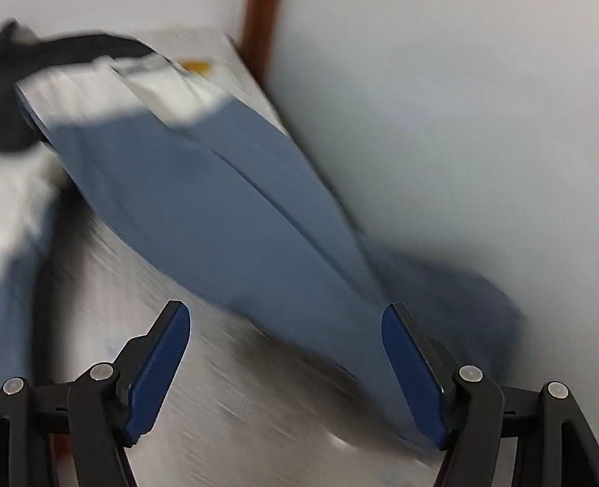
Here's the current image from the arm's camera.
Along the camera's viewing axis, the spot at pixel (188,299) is 184mm out.
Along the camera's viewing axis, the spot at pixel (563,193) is 145mm out.
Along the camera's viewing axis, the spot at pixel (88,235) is 188mm out.
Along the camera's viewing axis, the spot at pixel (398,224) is 310mm out.
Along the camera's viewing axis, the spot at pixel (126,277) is 180mm out.
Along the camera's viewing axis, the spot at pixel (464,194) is 225mm out.
